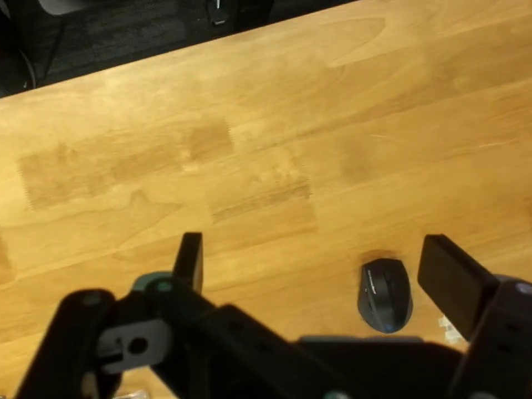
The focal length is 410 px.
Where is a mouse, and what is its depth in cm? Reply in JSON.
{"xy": [387, 300], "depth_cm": 51.8}
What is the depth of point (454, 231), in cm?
55.1
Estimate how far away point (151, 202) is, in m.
0.535
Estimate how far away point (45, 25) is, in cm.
121.7
